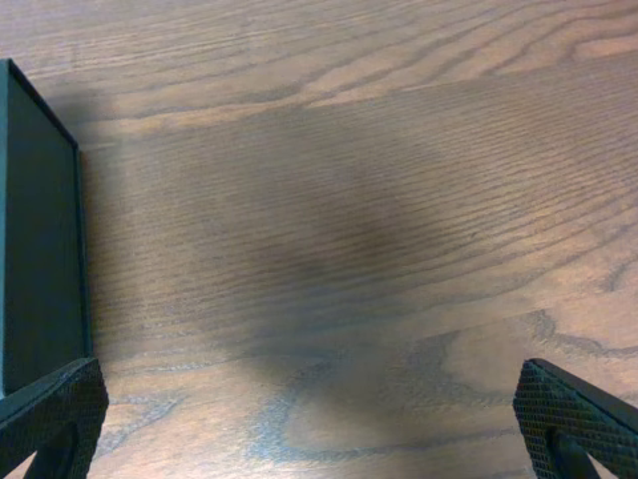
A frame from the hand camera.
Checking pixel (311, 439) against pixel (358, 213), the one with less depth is pixel (311, 439).
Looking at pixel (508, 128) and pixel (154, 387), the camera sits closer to pixel (154, 387).
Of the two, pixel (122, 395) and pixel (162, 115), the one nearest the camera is pixel (122, 395).
